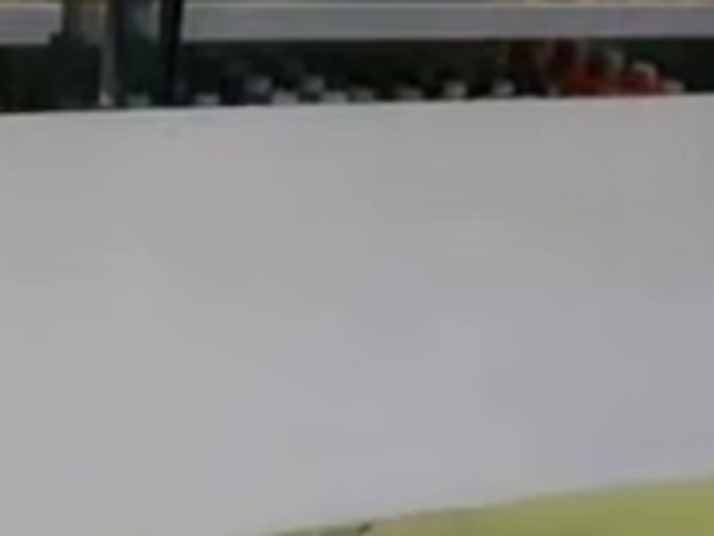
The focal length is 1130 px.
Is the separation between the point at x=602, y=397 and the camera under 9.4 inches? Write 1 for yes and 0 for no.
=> 0
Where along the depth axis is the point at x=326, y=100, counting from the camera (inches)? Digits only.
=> 52.0
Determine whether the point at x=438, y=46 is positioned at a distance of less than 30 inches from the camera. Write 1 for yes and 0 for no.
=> 0
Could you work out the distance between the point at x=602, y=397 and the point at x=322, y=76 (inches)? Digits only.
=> 41.1
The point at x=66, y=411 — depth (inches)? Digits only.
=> 13.1
